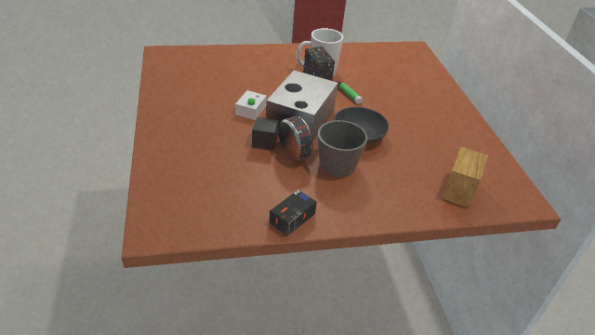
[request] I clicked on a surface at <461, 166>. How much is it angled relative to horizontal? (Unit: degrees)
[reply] 0
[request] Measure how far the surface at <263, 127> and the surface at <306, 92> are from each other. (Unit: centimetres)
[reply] 13
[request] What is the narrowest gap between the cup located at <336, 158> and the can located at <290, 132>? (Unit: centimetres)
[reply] 1
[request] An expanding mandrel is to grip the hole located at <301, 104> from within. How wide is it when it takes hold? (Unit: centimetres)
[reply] 3
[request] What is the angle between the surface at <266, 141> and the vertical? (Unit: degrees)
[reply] 0
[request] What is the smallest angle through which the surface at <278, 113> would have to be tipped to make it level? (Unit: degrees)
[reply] 90
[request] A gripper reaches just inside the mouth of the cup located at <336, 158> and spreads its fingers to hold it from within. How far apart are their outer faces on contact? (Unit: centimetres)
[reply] 9
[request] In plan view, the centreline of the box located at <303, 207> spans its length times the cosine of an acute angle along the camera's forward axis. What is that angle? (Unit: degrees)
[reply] 37
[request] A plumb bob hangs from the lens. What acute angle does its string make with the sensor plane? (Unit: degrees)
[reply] 41
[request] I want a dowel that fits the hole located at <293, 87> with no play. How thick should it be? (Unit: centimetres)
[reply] 4
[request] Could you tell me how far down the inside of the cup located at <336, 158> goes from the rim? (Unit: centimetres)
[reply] 7
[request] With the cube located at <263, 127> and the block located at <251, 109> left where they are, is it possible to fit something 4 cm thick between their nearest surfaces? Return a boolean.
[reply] true
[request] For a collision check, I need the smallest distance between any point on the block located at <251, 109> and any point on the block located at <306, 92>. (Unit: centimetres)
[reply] 3
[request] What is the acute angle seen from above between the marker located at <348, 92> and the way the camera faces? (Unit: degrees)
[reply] 35
